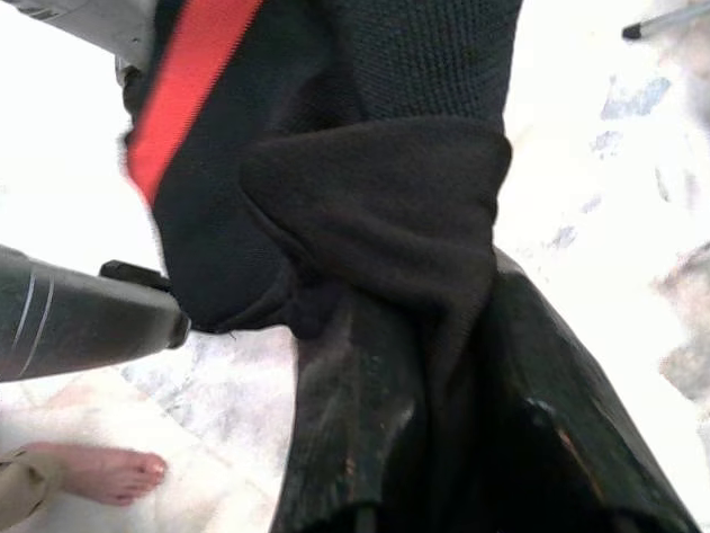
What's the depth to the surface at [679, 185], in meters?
0.955

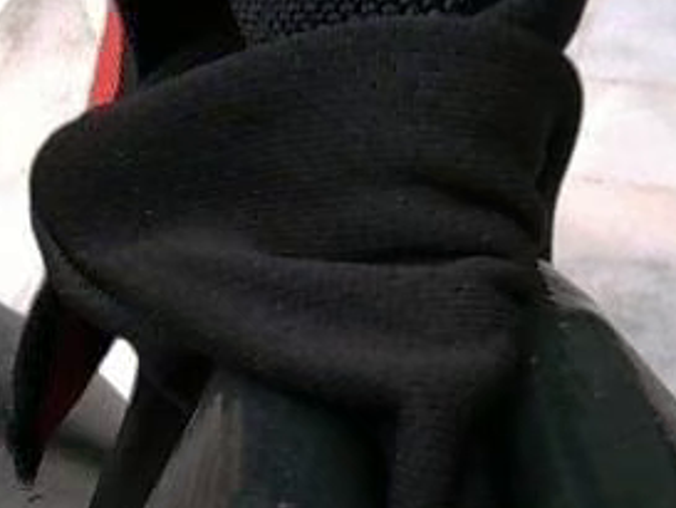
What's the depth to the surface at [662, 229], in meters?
0.990

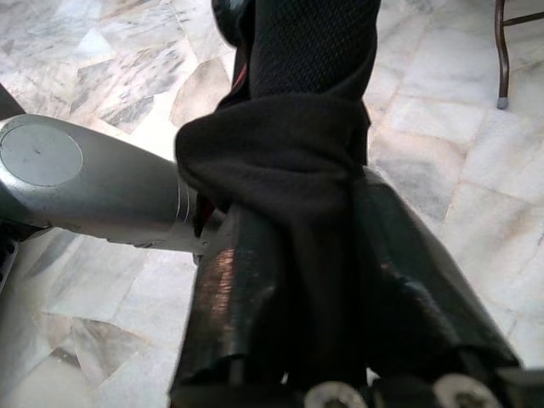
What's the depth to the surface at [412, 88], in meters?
1.046

